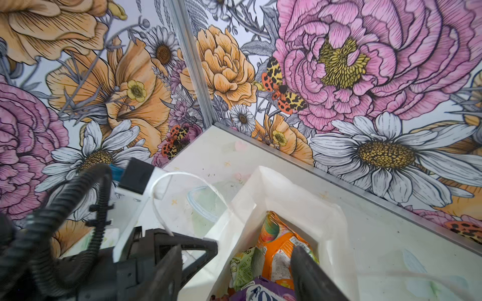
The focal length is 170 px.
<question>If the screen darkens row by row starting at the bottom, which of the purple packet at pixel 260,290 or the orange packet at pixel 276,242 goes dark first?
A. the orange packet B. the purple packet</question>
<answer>B. the purple packet</answer>
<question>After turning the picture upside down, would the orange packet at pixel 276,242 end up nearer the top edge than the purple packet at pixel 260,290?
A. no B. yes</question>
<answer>A. no</answer>
